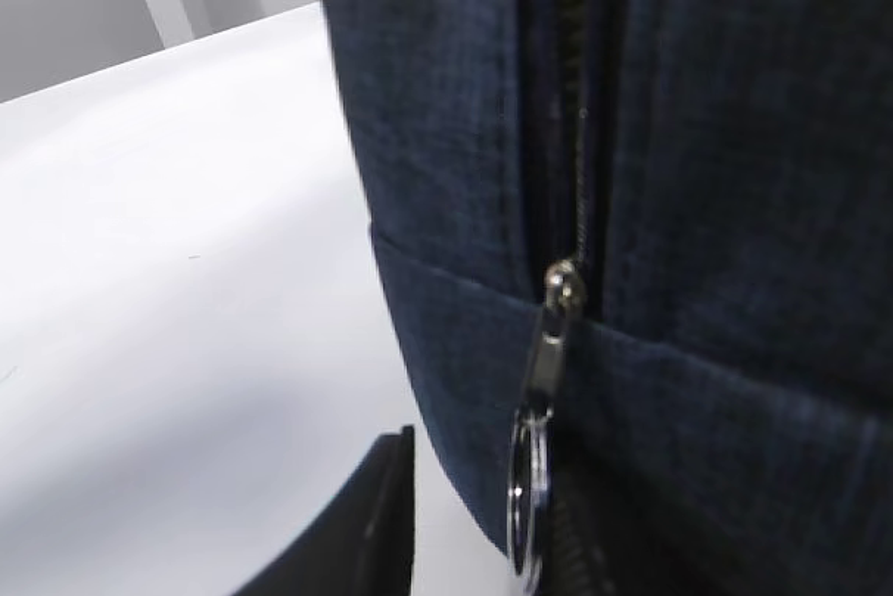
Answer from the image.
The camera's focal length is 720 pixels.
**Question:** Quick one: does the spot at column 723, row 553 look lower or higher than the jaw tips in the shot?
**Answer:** lower

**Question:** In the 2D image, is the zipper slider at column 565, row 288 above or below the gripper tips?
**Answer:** above

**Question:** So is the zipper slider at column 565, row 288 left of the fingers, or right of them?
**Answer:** right

